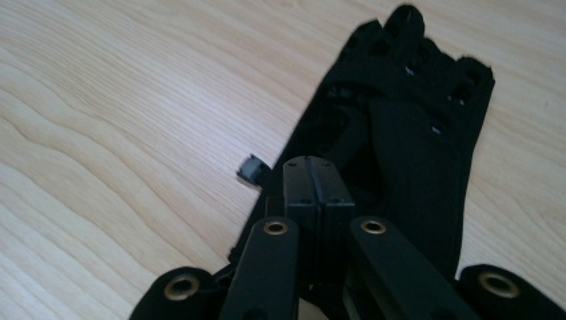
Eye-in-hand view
Question: Tell me the distance between the camera and the black glove at column 407, row 126.
Answer: 15.4 cm

Question: Tell me the distance between the camera and the point at column 76, row 304.
Answer: 12.0 cm

Question: Tell me the distance between the camera and the point at column 196, row 102.
Answer: 17.6 cm

Question: Tell me the distance between the camera and the point at column 58, row 147.
Answer: 15.6 cm

Question: Tell me the distance between the camera and the point at column 453, row 171.
Answer: 14.7 cm

